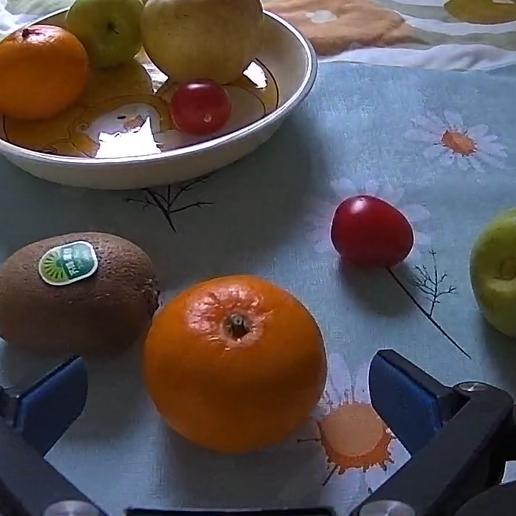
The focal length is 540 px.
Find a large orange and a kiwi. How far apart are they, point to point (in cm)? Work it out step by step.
Large orange: pixel (231, 355), depth ≈ 12.0 cm
Kiwi: pixel (100, 313), depth ≈ 17.8 cm
Offset in the image plane ≈ 4.5 cm
Depth offset = 17.8 - 12.0 = 5.8 cm
Total distance = sqrt(offset in the image plane^2 + depth offset^2) = sqrt(4.5^2 + 5.8^2) = 7.3 cm
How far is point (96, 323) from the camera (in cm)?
17.8
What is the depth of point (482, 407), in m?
0.089
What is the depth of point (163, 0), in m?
0.277
